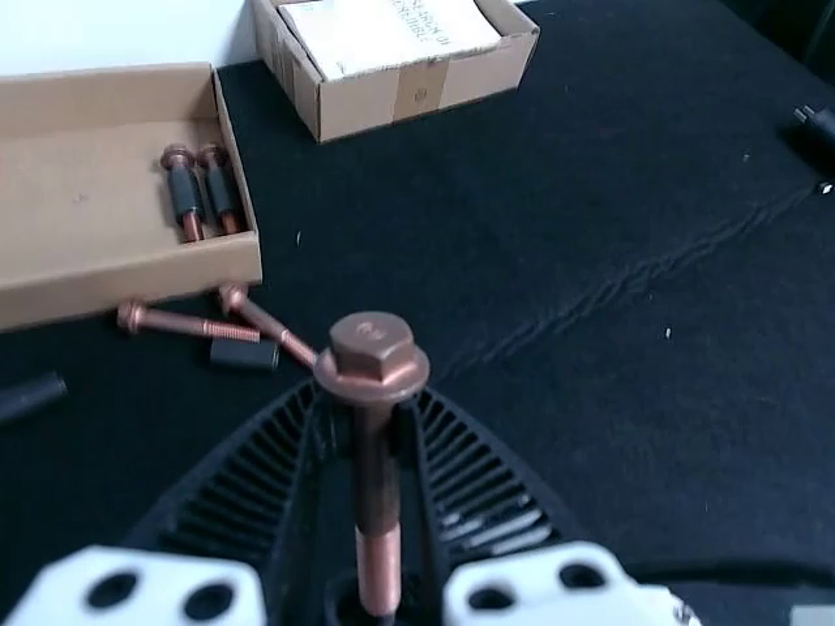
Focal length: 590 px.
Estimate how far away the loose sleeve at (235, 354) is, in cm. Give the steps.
True size ≈ 3.4 cm
Edge pixels: (210, 354), (278, 354)
Size in pixels = 278 - 210 = 68 px
Distance from the camera = focal length × true size / size in pixels = 590 × 3.4 / 68 = 29.5 cm
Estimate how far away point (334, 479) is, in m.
0.294
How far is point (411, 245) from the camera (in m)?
0.379
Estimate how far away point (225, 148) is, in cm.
37.7
